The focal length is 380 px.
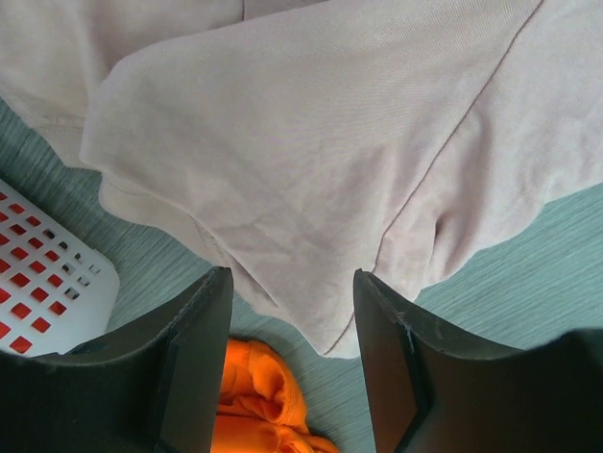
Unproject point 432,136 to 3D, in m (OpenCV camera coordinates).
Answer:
(0.058, -0.040, 0.167)

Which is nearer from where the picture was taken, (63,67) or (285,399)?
(63,67)

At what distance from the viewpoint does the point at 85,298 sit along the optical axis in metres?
0.20

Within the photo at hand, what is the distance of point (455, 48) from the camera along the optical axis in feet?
0.50

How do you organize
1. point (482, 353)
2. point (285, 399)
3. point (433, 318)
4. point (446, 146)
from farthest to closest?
1. point (285, 399)
2. point (446, 146)
3. point (433, 318)
4. point (482, 353)

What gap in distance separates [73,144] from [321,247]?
142 millimetres

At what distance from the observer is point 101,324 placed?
211mm

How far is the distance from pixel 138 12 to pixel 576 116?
19.5 cm

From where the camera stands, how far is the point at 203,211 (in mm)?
181

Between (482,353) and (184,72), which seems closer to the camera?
(482,353)

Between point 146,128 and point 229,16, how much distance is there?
6.4cm

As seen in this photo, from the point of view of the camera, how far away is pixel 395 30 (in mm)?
146

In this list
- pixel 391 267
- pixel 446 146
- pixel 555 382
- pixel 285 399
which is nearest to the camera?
pixel 555 382

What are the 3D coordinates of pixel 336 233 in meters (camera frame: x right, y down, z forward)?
(0.017, 0.003, 0.187)

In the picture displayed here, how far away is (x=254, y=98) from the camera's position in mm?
162

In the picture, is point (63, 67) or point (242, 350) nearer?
point (63, 67)

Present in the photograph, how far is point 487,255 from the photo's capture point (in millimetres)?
212

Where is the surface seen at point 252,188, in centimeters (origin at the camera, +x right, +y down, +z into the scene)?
(-2.3, -1.8, 17.9)

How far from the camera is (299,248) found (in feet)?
0.61

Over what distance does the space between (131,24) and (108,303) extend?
5.94 inches

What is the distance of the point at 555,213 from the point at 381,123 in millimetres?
108

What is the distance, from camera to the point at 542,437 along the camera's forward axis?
0.04m
